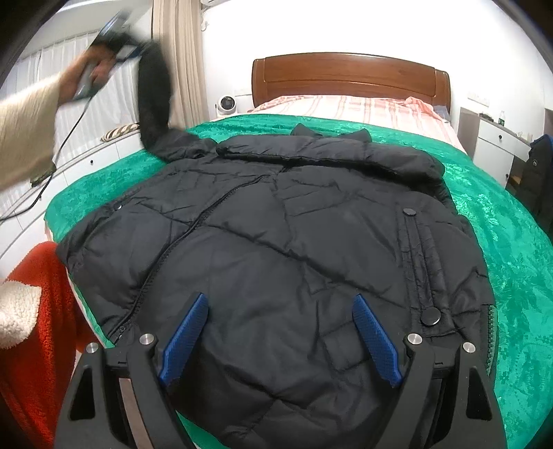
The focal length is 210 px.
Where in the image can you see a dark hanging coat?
(539, 172)

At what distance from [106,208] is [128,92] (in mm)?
2652

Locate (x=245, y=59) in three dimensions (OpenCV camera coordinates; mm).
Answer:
(-350, -1821, 1619)

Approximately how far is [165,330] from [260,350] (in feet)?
0.150

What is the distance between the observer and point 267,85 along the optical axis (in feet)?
5.406

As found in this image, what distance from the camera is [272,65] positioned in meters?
1.521

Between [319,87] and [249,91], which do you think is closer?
[319,87]

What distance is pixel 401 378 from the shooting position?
2.02 inches

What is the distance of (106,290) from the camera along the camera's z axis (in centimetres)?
13.3

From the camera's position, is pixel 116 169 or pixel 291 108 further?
pixel 291 108

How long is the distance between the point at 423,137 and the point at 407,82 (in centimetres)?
95.8

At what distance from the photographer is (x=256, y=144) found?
32.9 centimetres

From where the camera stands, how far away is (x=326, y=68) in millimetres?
1365

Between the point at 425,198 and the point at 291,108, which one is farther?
the point at 291,108

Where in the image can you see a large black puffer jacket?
(283, 248)

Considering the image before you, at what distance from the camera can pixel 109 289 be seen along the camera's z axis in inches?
5.26

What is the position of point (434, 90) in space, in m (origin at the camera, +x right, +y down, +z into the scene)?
(1.244, -1.175, 1.054)

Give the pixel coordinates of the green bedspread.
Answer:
(511, 221)

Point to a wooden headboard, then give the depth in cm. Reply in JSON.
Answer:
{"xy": [349, 77], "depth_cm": 133.0}

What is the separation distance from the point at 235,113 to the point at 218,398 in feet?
7.889

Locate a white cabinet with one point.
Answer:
[90, 162]

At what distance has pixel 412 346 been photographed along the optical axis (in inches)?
2.44
